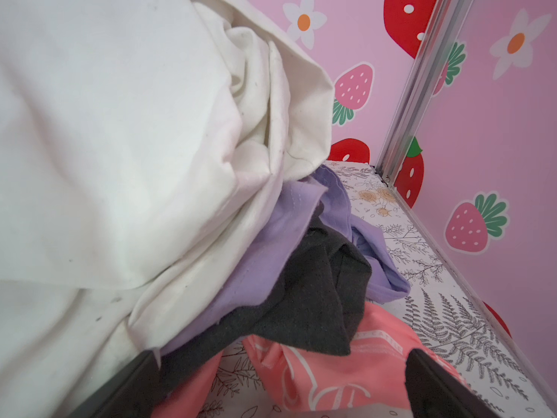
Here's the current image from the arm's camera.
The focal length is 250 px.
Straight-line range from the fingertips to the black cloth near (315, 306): five centimetres.
